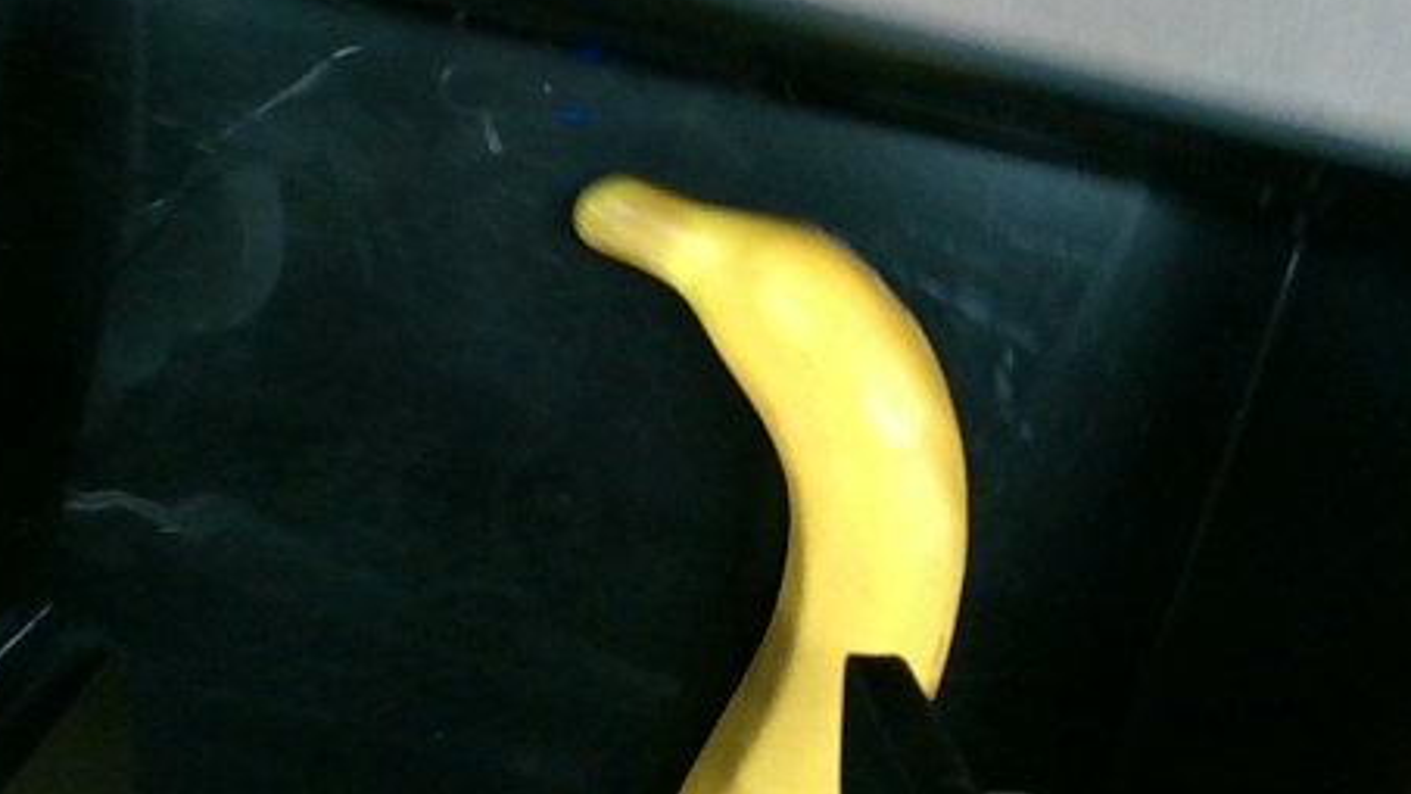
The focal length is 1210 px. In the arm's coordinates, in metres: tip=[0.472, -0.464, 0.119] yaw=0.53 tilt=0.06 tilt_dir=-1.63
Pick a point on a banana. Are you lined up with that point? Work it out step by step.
Banana: at (833, 562)
Going straight down, the gripper lands at: (535, 455)
Error right in the picture ≈ 0.063 m
Error up in the picture ≈ -0.011 m
Picture right, in the arm's axes = (cos(yaw), sin(yaw)) = (cos(0.53), sin(0.53)) = (0.863, 0.506)
Picture up, in the arm's axes = (-sin(yaw), cos(yaw)) = (-0.506, 0.863)
Move = error right * picture right + error up * picture up = 0.063 * (0.863, 0.506) + (-0.011) * (-0.506, 0.863) = (0.060, 0.022) m
Goal = tip + move = (0.472, -0.464) + (0.060, 0.022) = (0.532, -0.442) m
Length of the move = sqrt(0.060^2 + 0.022^2) = 0.064 m
Lined up (within 0.02 m)? 0.064 >= 0.02, so no
